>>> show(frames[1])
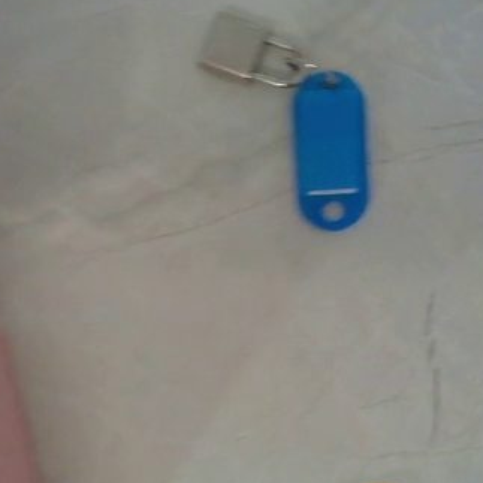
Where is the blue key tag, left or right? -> right
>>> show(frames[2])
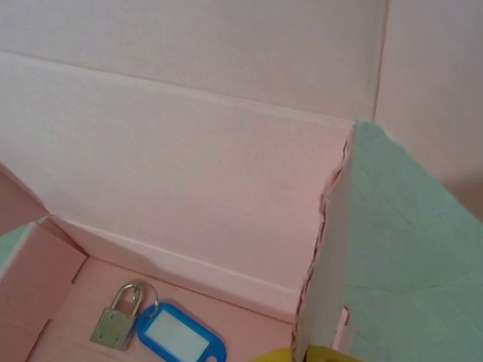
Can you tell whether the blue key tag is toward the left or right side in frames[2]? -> left
